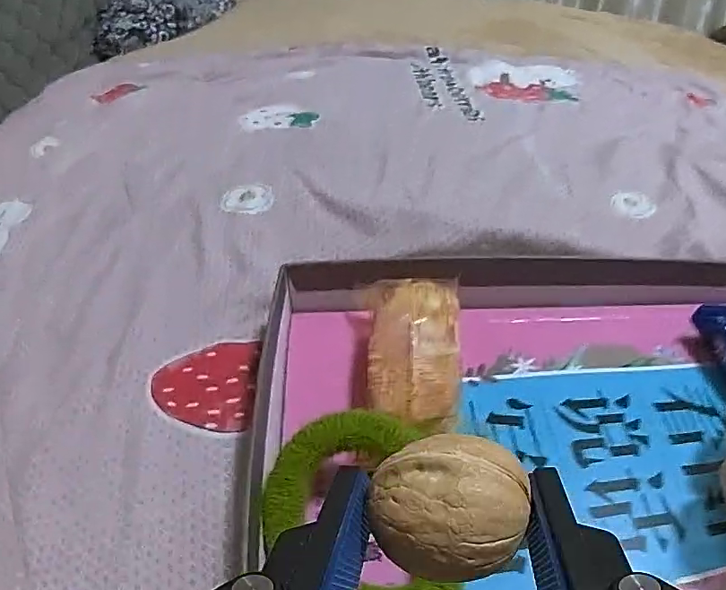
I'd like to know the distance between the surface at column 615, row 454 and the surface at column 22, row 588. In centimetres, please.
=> 25.7cm
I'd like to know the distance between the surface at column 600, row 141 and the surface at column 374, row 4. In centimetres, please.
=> 80.5cm
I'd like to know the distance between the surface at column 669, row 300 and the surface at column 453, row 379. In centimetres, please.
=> 16.0cm
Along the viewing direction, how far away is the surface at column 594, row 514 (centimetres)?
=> 19.3cm
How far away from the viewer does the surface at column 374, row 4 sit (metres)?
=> 1.071m
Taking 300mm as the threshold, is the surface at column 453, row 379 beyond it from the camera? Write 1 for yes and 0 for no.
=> 0
